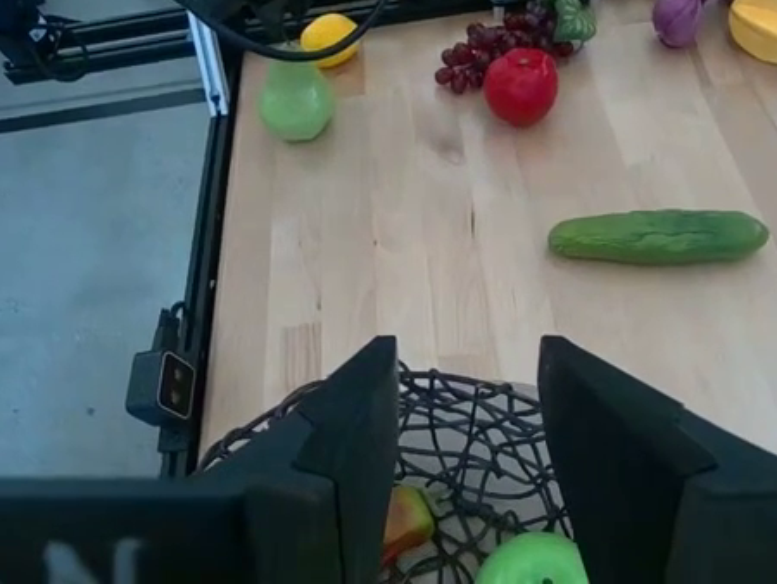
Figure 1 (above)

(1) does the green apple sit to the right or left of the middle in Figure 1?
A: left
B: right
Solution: B
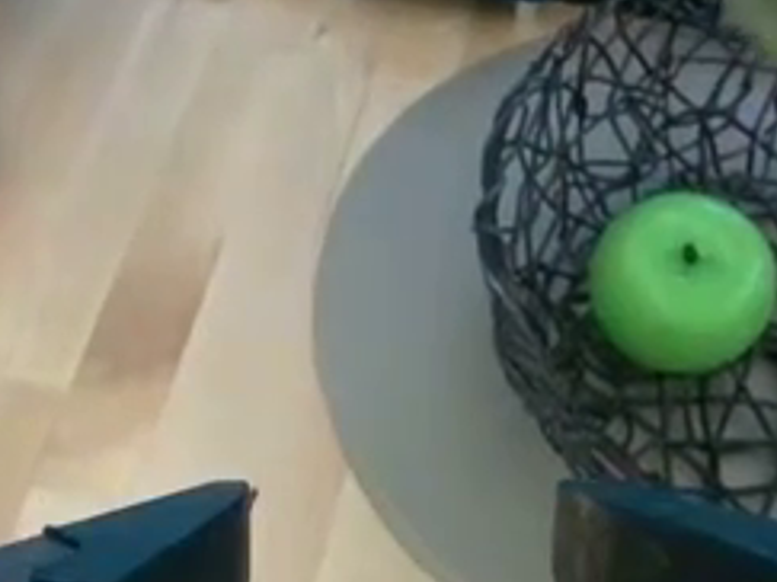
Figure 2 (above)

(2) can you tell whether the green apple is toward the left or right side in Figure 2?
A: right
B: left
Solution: A
